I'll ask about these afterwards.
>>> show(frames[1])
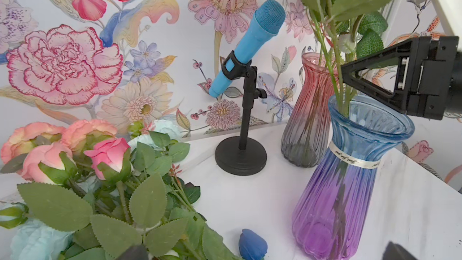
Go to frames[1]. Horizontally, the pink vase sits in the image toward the right.
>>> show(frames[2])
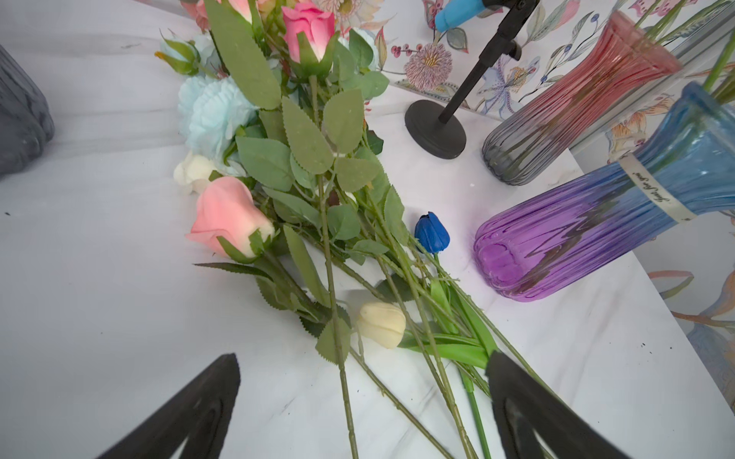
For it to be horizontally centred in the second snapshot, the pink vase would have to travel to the left.
